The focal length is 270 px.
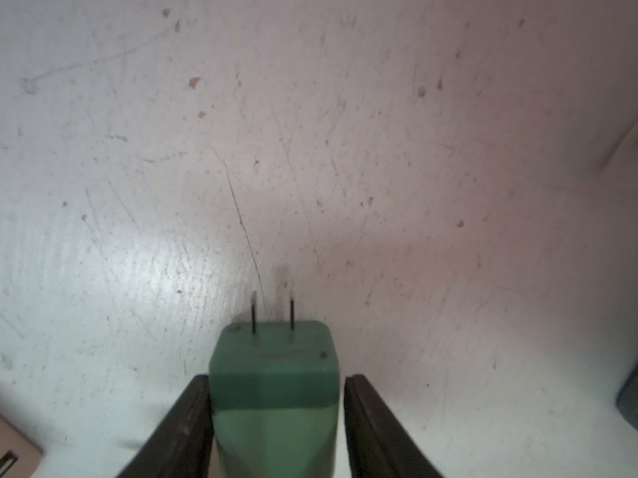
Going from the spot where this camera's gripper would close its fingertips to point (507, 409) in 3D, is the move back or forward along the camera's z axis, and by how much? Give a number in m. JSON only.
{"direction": "forward", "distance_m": 0.030}

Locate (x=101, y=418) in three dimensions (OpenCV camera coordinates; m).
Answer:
(-0.091, 0.071, 0.102)

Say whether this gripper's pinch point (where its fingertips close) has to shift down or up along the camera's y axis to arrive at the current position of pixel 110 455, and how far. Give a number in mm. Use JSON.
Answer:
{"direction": "down", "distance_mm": 37}

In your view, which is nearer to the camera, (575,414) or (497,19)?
(497,19)

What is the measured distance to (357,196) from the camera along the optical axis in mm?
98

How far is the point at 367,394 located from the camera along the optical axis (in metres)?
0.082

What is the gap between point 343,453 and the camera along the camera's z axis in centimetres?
12.3

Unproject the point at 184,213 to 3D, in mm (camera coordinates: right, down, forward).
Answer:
(-48, -8, 90)

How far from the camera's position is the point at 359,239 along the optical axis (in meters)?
0.101

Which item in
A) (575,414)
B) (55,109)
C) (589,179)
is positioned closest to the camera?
(55,109)

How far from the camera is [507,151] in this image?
4.00 inches

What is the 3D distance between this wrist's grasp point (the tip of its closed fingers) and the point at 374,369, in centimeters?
3.8

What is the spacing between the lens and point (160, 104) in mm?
82

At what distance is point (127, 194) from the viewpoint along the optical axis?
86mm

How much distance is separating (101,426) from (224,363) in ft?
0.258

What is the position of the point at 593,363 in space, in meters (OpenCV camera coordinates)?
(0.110, 0.047, 0.124)

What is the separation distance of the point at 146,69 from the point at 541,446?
8.25 inches

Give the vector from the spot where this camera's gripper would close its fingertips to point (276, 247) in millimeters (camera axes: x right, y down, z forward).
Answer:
(-5, -48, 3)

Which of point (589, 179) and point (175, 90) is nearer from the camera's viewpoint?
point (175, 90)

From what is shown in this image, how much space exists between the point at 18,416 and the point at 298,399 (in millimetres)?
124

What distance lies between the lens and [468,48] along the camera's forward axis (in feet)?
0.305

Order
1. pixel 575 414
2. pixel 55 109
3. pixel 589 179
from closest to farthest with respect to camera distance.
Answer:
pixel 55 109 → pixel 589 179 → pixel 575 414

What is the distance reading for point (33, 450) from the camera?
3.89 inches

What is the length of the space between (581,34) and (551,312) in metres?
0.090

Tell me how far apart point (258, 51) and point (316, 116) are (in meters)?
0.026

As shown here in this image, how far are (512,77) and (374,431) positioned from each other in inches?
4.35

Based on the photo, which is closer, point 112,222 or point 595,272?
point 112,222
